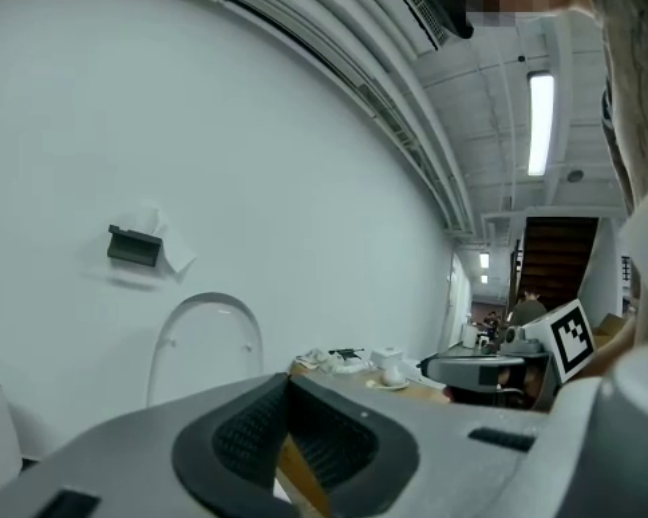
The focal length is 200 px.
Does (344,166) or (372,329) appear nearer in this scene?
(344,166)

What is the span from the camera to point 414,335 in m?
2.403

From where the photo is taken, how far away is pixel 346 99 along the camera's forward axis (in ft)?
4.778

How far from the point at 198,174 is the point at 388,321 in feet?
6.058

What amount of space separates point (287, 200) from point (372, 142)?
1.198 meters

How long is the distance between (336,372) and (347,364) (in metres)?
0.123

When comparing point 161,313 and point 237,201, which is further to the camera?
point 237,201

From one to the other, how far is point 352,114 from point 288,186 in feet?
3.429

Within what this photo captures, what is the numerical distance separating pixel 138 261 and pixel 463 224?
402.0 cm

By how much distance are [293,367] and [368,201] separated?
1.301 metres

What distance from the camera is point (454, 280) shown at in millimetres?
4141

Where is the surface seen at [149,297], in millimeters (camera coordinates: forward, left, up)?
(535, 604, -127)

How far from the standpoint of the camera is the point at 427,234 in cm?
272.0

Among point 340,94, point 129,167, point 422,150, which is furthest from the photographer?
point 422,150

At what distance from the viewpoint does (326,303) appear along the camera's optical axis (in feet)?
3.913

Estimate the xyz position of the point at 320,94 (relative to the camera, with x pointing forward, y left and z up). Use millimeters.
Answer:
(1238, -17, 1165)

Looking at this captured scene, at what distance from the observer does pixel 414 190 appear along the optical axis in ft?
7.816

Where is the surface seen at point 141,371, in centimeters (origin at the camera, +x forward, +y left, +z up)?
(47.6, 64.7, -40.2)

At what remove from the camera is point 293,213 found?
103.4 centimetres

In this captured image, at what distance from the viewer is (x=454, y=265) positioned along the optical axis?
4130 millimetres

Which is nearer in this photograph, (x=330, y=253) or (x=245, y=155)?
(x=245, y=155)

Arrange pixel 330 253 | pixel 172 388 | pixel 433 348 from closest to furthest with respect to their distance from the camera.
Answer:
pixel 172 388 → pixel 330 253 → pixel 433 348

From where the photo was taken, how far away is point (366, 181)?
1.574 meters
